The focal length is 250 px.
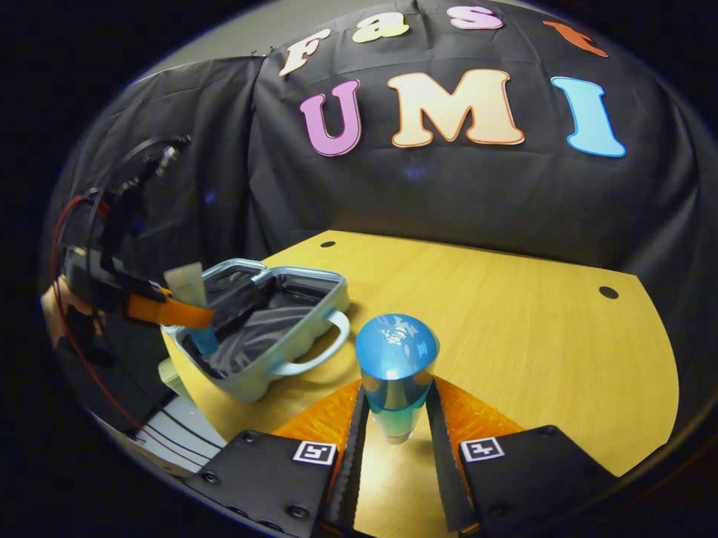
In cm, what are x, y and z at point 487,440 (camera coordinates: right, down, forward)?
(4.2, 7.0, 5.5)

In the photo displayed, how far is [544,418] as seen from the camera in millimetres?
177

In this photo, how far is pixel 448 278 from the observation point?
544 millimetres

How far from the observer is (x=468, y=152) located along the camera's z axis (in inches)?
21.30

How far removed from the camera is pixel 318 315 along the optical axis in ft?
1.291

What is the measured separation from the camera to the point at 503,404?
224 mm

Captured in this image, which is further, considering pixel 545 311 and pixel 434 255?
pixel 434 255

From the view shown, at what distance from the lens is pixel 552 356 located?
26.4 centimetres

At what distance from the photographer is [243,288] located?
496mm

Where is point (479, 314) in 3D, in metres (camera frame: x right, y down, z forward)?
(0.227, 0.100, 0.405)

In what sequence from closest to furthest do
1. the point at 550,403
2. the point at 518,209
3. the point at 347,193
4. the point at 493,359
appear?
the point at 550,403
the point at 493,359
the point at 518,209
the point at 347,193

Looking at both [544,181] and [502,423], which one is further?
[544,181]

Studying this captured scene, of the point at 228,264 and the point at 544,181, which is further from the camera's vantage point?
the point at 228,264

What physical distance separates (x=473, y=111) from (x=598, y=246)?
0.574 meters

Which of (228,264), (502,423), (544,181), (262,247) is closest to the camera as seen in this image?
(502,423)

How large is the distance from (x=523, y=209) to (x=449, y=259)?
27.6 cm

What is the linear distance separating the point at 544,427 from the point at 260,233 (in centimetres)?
123.6

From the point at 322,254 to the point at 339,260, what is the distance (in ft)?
0.311

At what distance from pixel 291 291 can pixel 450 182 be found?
54.5cm

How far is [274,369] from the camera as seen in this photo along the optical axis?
1.011 ft

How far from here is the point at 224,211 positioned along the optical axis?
977 mm

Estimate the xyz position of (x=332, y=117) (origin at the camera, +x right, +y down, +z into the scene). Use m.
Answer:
(-0.121, -0.605, 0.690)

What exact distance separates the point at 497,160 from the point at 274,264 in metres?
0.775
